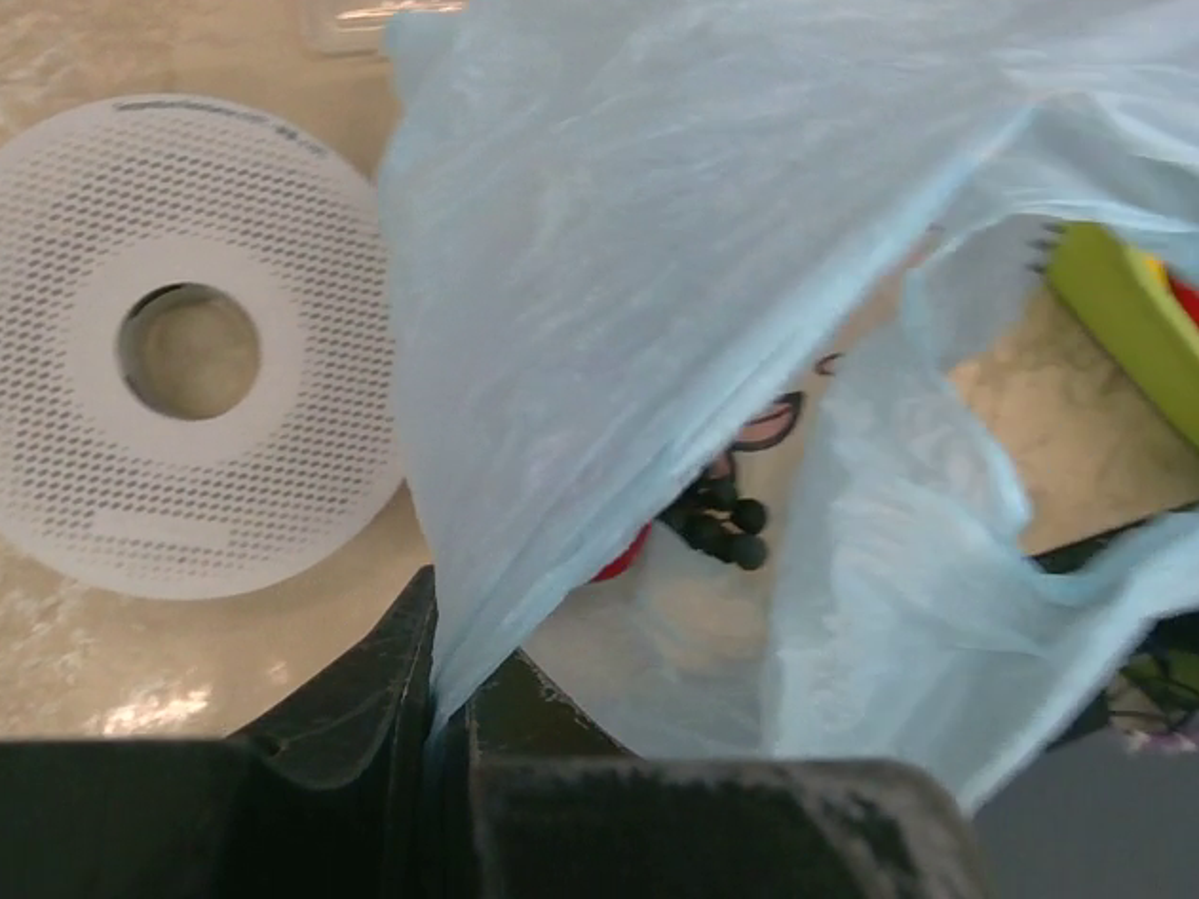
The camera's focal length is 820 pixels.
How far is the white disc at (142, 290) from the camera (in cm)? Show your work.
Actual size ≈ 19.5 cm
Edges: (126, 98), (170, 600)
Apparent size = sqrt((170 - 126)^2 + (600 - 98)^2) = 504 px
Distance from the camera = focal length * actual size / apparent size = 820 * 19.5 / 504 = 31.7 cm
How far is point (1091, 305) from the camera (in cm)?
48.2
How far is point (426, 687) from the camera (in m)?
0.090
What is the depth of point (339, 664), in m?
0.096
